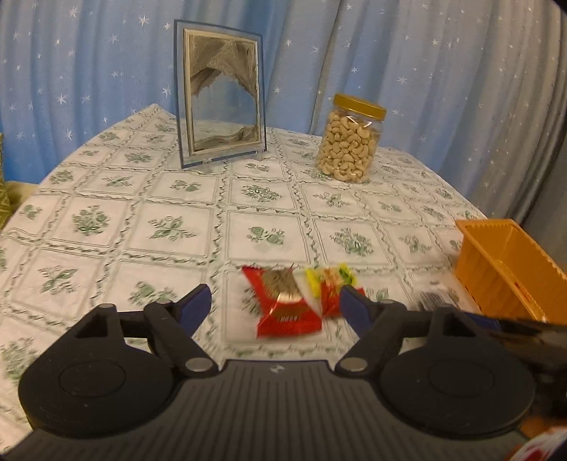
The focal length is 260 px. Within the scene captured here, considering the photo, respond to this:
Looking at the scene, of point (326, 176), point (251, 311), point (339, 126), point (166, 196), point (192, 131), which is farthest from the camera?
point (326, 176)

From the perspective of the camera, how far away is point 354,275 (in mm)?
256

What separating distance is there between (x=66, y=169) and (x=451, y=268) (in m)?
0.58

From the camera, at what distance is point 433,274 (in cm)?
27.4

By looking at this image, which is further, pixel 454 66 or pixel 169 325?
pixel 454 66

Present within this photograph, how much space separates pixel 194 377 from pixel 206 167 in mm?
357

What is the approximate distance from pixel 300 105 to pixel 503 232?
1.777 feet

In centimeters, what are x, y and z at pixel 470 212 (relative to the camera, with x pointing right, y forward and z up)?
(39.7, 43.8, 2.4)

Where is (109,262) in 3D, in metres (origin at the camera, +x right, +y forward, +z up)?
(-0.152, 0.206, -0.035)

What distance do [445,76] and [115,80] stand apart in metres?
1.02

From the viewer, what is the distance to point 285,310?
7.08 inches

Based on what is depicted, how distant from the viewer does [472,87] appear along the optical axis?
66.1cm

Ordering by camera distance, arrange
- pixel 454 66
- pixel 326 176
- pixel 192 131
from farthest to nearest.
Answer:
pixel 454 66
pixel 326 176
pixel 192 131

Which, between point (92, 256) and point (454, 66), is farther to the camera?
point (454, 66)

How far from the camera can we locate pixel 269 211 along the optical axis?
0.32 m

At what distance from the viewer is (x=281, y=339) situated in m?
0.18

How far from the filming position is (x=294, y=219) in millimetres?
312

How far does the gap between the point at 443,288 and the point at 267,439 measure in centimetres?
29.5

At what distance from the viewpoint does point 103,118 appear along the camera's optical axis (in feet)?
1.95

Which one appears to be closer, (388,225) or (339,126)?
(388,225)

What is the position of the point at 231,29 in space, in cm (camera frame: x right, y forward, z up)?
(-7.1, 33.0, 30.6)

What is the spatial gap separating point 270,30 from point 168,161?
457 millimetres

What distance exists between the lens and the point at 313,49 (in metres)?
0.54
